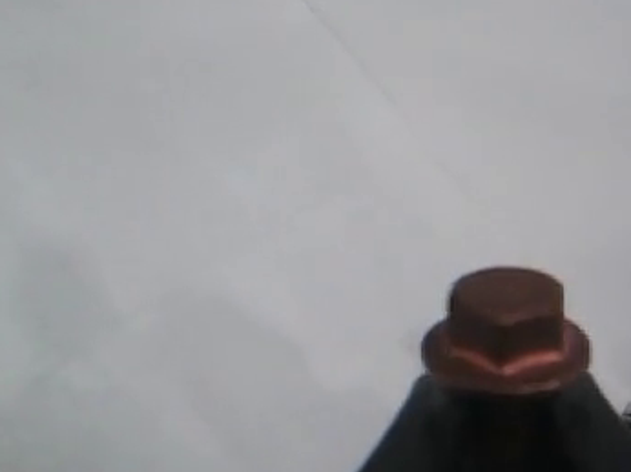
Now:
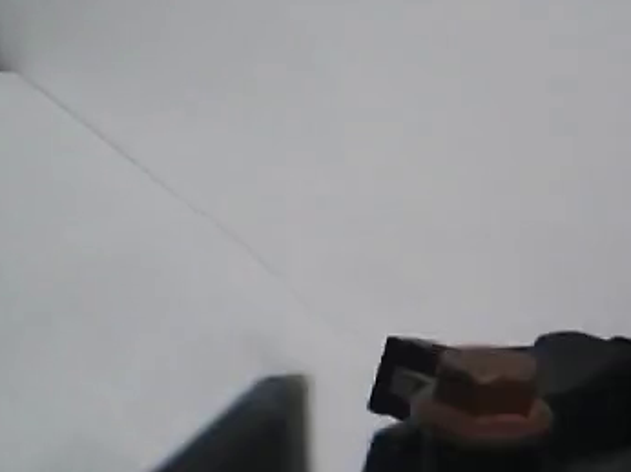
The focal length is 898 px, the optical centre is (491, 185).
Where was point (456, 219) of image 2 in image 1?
[595, 86]
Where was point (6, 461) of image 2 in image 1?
[140, 222]
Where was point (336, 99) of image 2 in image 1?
out of view
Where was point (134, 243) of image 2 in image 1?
[270, 46]
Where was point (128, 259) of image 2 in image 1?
[264, 60]
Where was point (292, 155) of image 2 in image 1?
out of view
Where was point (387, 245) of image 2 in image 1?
[518, 99]
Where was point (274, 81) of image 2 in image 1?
out of view
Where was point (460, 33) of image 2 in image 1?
out of view
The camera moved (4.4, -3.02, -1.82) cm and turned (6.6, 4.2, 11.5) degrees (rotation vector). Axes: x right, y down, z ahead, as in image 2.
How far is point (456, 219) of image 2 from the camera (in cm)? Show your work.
Match in image 1: (595, 86)
Lens distortion: small
Corrected for the turn = (595, 86) rotated by (-6.6, -4.2, -11.5) degrees = (517, 177)
Disparity in x = 517 - 456 = 61 px
Pixels from centre = 517 - 491 = 26 px
Depth = (focal length · move right - pixels from centre · move ahead) / disparity = (898 · 4.4 - 26 · (-1.82)) / 61 = (3951.2 - (-47.32)) / 61 = 3998.52 / 61 = 65.5 cm
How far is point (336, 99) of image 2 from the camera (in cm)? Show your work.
Match in image 1: out of view, so can't triangulate
Estimated depth ≈ 66.2 cm
